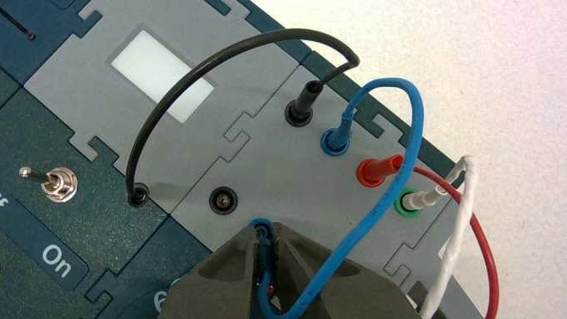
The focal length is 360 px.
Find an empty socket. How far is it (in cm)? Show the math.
Position in the image: (223, 198)
Endpoints: (209, 200), (237, 200)
Span in the image = 237 − 209 = 28 px
True span ≈ 1.3 cm
Depth = focal length × true span ÷ span in the image = 360 × 1.3 ÷ 28 = 16.7 cm
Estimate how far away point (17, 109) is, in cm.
17.4
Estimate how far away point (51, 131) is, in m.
0.173
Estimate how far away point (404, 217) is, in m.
0.169
